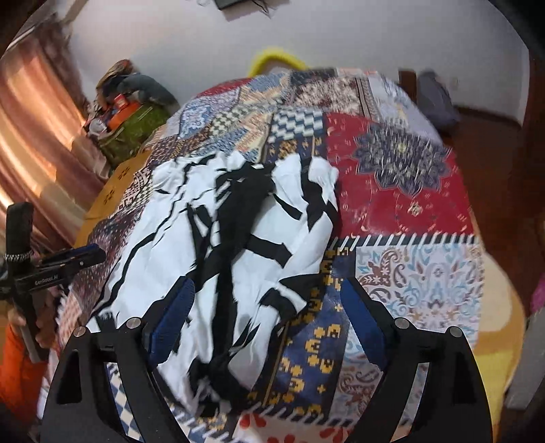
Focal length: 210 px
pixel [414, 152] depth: 17.4 cm
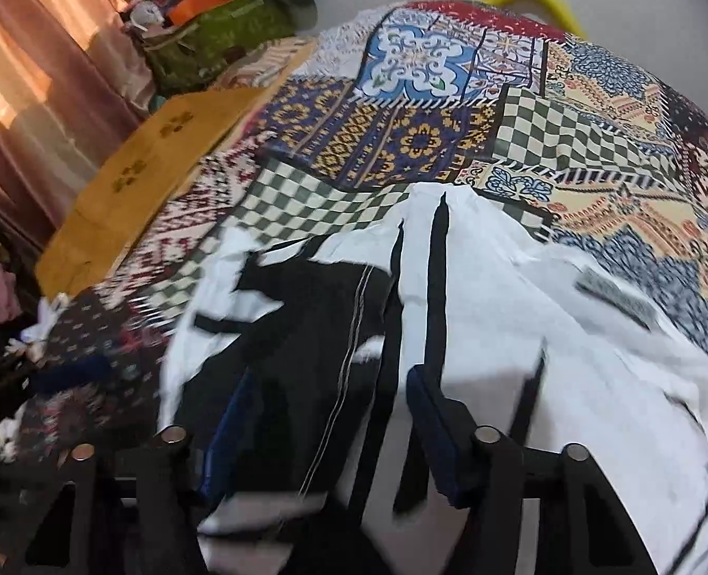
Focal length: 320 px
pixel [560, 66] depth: 26.2 cm
